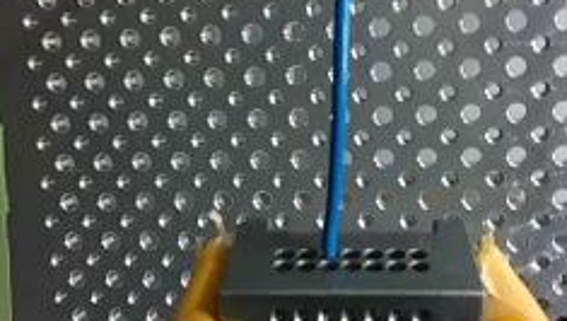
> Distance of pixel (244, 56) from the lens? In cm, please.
roughly 34.3 cm
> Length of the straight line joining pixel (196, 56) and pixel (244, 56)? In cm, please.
roughly 2.5 cm
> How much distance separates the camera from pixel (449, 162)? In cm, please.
roughly 32.9 cm
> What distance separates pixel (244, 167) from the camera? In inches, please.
roughly 13.9 in
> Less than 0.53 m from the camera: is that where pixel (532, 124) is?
yes
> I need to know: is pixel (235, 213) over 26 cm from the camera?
yes
